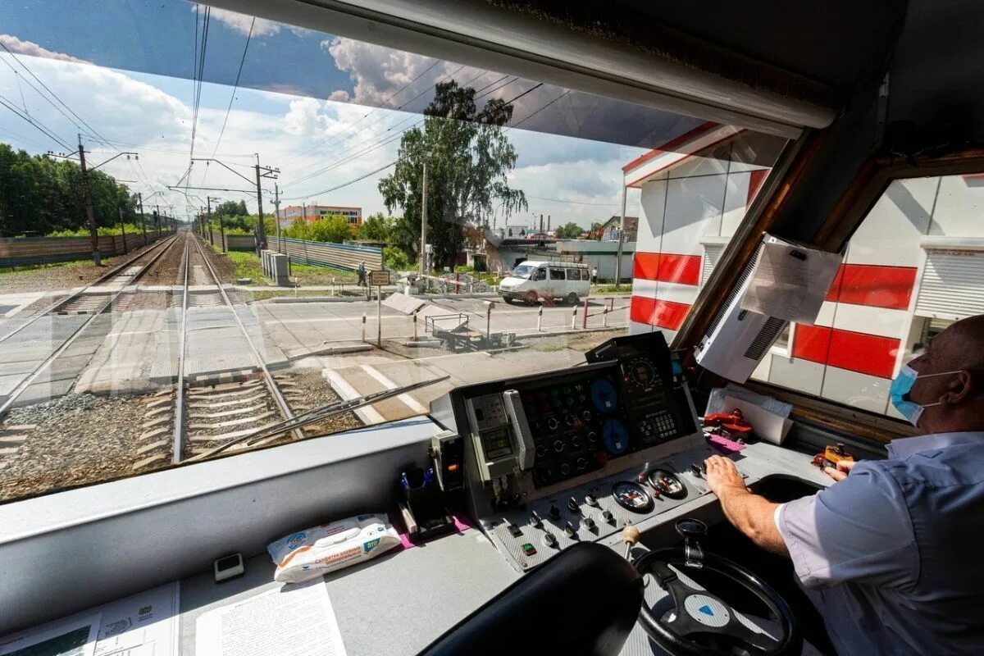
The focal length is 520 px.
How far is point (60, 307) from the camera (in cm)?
79.5
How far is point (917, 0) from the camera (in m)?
1.29
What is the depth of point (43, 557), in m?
0.82
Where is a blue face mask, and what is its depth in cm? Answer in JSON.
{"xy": [905, 389], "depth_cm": 101.4}
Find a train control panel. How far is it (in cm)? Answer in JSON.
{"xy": [576, 448], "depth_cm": 125.8}
